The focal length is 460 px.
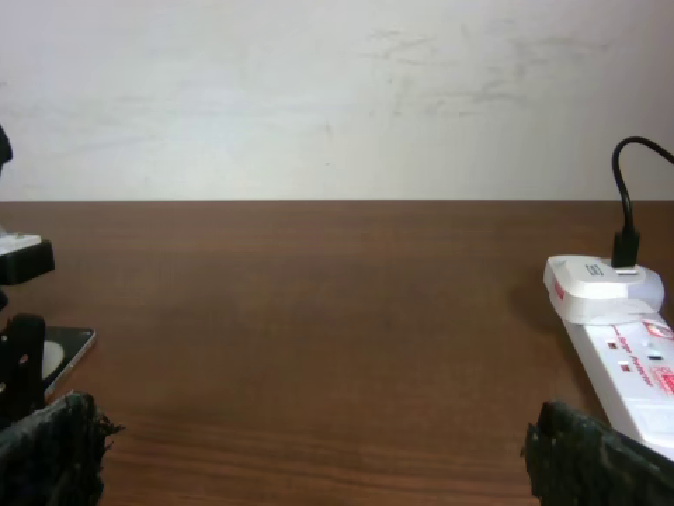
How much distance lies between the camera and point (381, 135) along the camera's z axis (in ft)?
1.925

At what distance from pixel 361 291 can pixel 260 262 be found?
0.409ft

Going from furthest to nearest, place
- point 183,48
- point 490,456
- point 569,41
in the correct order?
point 183,48 > point 569,41 > point 490,456

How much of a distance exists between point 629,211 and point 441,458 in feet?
0.732

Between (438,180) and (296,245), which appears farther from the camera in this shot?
(438,180)

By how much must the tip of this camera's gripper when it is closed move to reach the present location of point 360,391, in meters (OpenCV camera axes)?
(0.020, 0.065, 0.234)

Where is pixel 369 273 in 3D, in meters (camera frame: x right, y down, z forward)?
(0.033, 0.021, 0.466)

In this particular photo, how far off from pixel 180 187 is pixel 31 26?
0.271 meters

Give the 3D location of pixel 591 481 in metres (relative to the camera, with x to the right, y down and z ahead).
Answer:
(0.042, 0.038, 0.077)

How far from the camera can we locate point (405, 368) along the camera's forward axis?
346 mm

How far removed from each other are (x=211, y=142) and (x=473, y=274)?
38.4cm

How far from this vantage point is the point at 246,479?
0.887 ft

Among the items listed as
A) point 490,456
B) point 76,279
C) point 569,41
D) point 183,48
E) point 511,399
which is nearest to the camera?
point 490,456

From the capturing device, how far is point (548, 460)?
90mm

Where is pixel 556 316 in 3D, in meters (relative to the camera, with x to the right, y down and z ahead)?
(0.186, 0.054, 0.392)

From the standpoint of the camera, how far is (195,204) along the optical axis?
64.6cm

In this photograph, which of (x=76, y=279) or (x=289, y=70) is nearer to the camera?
(x=76, y=279)

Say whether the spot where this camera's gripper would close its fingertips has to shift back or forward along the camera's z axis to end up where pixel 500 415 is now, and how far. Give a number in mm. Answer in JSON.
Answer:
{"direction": "forward", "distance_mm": 211}

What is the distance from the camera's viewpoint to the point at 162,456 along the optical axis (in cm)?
28.6

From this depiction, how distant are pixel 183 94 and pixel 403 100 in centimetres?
28.4

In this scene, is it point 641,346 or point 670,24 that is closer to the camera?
point 641,346

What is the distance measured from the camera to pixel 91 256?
20.64 inches

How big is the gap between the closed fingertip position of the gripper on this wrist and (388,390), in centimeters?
24.5

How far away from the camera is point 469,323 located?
1.278 ft

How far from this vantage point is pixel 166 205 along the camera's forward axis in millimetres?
646

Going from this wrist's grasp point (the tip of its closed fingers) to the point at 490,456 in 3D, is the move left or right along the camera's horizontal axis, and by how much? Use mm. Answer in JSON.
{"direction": "right", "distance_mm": 97}

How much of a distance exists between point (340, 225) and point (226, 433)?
0.315 metres
